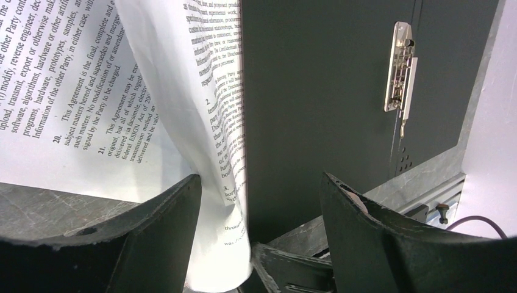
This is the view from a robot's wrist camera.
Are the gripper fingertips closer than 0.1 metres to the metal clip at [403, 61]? No.
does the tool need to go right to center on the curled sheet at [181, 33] No.
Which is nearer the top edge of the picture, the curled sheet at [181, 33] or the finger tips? The curled sheet at [181, 33].
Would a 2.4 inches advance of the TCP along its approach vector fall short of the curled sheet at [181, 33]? No.
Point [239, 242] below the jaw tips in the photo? Yes.
